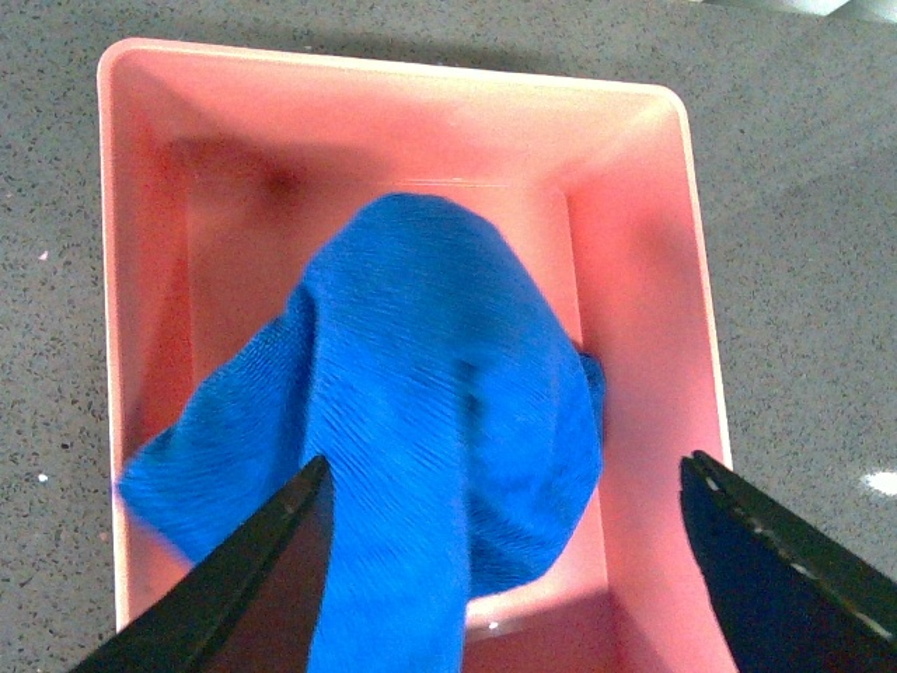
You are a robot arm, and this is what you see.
Q1. 5 in forward along the gripper axis — would that still leave it short of the pink bin near (380, 114)?
A1. Yes.

Q2. Identify whether the pink bin near (380, 114) is left or right of the gripper in the image.
A2. left

Q3. Say whether the blue towel near (436, 407) is less than 2 in from the pincer tips.
A3. No.

Q4. Does the hand have to go higher or lower in its camera image to point at the pink bin near (380, 114)?
A4. up

